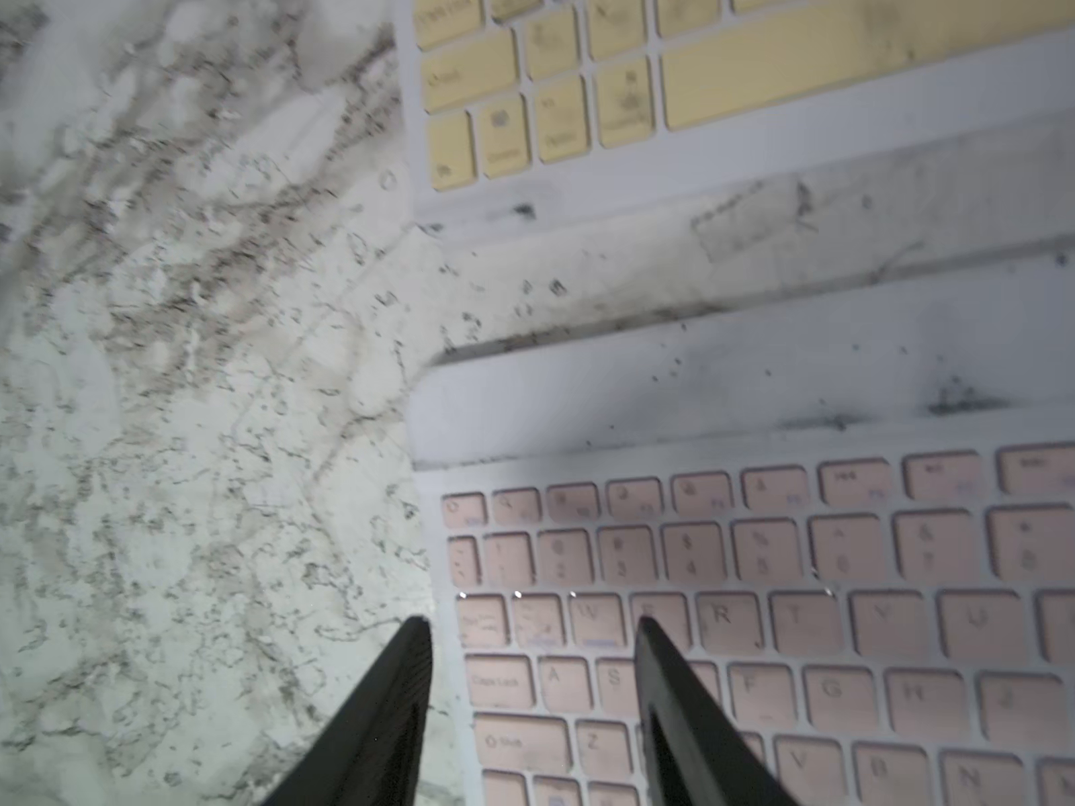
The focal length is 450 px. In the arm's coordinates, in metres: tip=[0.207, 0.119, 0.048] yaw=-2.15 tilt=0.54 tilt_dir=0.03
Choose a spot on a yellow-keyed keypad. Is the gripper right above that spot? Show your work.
Yellow-keyed keypad: pixel (502, 119)
Spot straight below the gripper: (579, 574)
Gap right in the picture ≈ -0.022 m
Gap up in the picture ≈ 0.124 m
Picture right, in the arm's axes = (cos(yaw), sin(yaw)) = (cos(-2.15), sin(-2.15)) = (-0.547, -0.837)
Picture up, in the arm's axes = (-sin(yaw), cos(yaw)) = (0.837, -0.547)
Move = gap right × picture right + gap up × picture up = -0.022 × (-0.547, -0.837) + 0.124 × (0.837, -0.547) = (0.116, -0.049) m
Goal = tip + move = (0.207, 0.119) + (0.116, -0.049) = (0.323, 0.070) m
Distance to move = √(0.116² + (-0.049)²) = 0.126 m
Lined up (within 0.02 m)? 0.126 ≥ 0.02, so no
